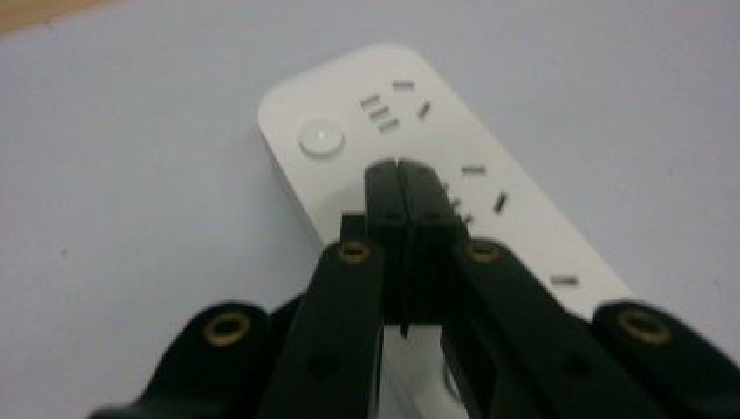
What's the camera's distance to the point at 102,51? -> 19.4 centimetres
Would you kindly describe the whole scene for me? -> The view looks past the black jaws of a gripper, which have brass-coloured rings at their joints, towards a pale, plain surface. A white power strip with dark socket slots and a round white button lies diagonally beneath the gripper. The image is slightly blurry, and a tan edge shows in the top left corner.
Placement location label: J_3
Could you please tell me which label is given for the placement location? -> The placement location label is J_3.
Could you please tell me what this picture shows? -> A black robotic gripper is positioned over a white power strip lying on a pale surface.
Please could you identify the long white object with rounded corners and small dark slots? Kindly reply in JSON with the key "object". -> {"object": "power strip"}
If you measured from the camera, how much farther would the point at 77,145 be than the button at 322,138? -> 4.0 centimetres
